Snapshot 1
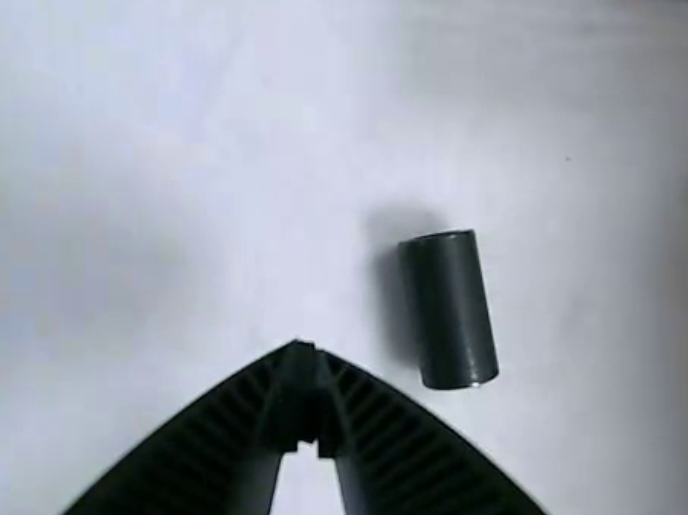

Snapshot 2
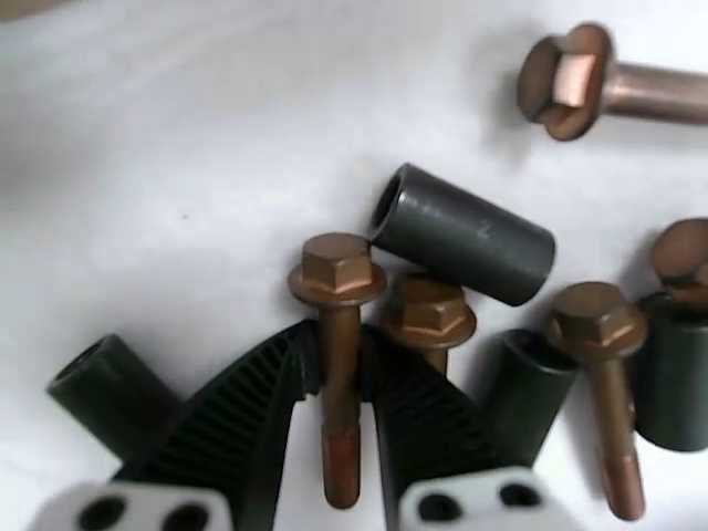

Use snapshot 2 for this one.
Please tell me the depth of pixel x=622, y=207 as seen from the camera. 0.115 m
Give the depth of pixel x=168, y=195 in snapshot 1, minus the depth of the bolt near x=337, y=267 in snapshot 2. 0.060 m
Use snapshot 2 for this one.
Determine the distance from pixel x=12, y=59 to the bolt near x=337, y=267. 0.073 m
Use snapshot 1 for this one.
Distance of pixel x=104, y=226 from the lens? 0.163 m
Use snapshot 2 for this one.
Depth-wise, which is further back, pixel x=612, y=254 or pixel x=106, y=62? pixel x=612, y=254
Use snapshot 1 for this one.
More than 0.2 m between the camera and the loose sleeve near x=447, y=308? no
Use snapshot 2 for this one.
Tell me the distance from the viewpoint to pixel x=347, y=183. 0.107 m
